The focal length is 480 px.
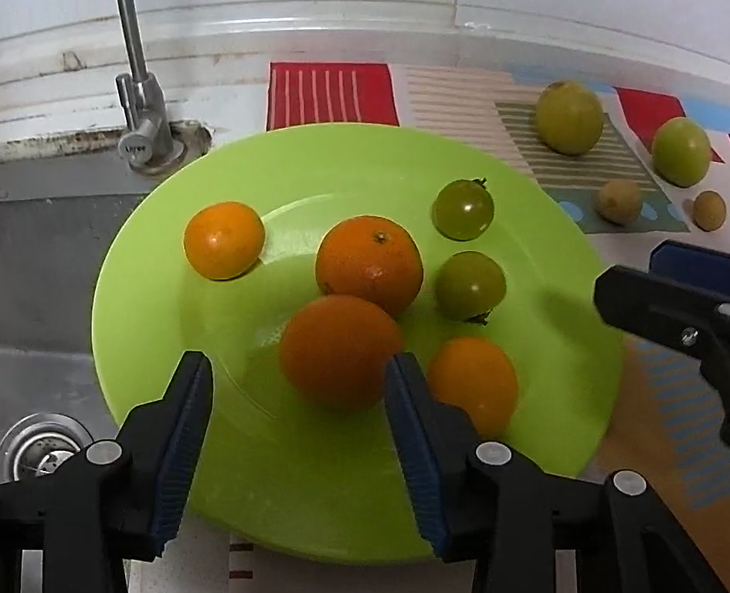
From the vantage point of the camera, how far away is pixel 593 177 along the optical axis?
28.0cm

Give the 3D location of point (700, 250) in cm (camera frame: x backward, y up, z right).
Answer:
(-13.8, 1.2, 12.0)

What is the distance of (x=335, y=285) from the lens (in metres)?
0.17

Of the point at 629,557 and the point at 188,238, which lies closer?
the point at 629,557

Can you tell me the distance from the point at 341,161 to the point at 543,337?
0.14 meters

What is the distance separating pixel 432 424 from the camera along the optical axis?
0.09 meters

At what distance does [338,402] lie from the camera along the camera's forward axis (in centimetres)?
13.9

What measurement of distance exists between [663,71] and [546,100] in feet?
0.64

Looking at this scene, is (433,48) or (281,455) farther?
(433,48)

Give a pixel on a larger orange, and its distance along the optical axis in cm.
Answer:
(368, 266), 16.9 cm

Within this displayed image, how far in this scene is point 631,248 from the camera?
0.24 metres

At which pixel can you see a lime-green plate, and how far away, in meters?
(551, 415), 0.161 meters

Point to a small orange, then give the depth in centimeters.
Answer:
[225, 238], 17.9 centimeters

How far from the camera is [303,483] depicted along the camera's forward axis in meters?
0.14

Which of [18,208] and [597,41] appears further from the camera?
[597,41]

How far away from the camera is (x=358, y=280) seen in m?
0.17

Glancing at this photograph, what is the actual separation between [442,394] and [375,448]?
0.03 metres

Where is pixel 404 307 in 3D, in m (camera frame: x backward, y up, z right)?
(-0.182, -0.004, 0.015)

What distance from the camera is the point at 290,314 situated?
0.19m

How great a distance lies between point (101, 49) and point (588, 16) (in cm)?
40.0
